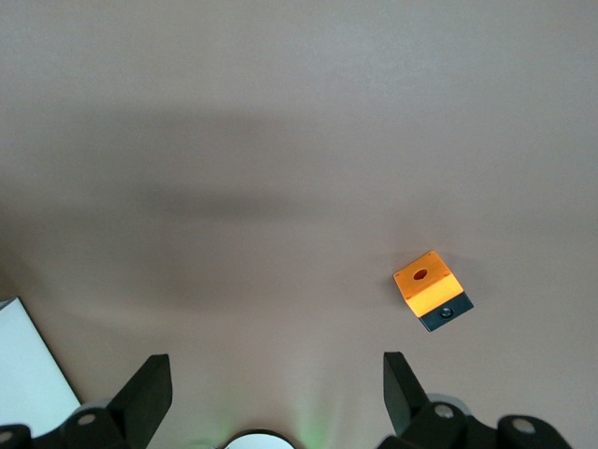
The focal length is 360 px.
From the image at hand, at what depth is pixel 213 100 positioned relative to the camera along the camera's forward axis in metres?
0.46

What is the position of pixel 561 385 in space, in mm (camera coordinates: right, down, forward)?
(458, 282, 631)

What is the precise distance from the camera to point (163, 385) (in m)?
0.14

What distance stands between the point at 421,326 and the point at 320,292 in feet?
0.59

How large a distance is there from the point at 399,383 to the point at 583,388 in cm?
73.0

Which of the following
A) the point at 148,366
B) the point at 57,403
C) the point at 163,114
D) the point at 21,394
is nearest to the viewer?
the point at 148,366

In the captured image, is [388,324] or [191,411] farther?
[191,411]

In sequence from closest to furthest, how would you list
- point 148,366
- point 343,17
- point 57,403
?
point 148,366 → point 343,17 → point 57,403

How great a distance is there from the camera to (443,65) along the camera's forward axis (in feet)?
1.47

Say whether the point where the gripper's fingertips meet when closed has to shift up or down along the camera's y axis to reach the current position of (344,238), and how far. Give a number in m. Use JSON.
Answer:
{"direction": "up", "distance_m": 0.042}

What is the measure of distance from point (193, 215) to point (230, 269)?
0.10 metres

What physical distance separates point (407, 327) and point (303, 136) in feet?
1.15

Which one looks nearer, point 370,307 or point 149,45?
point 149,45

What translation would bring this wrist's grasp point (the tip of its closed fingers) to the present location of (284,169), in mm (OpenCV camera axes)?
(-12, -137, 332)

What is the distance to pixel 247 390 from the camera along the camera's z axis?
63.7 centimetres

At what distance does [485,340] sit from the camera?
597 mm

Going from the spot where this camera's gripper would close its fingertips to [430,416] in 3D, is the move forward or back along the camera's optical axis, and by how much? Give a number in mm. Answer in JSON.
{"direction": "back", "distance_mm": 63}

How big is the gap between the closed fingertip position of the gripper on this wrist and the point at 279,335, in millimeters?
447

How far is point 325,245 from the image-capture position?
1.758ft

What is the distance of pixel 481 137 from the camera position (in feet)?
1.57

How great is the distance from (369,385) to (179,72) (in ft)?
1.89

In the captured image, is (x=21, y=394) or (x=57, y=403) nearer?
(x=21, y=394)

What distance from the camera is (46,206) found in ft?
1.69

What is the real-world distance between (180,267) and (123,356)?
0.21m

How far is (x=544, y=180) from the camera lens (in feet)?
1.64

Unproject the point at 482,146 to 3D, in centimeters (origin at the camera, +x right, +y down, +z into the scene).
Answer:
(24.4, -10.7, 48.3)

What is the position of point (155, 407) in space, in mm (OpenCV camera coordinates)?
(-54, 68, 134)
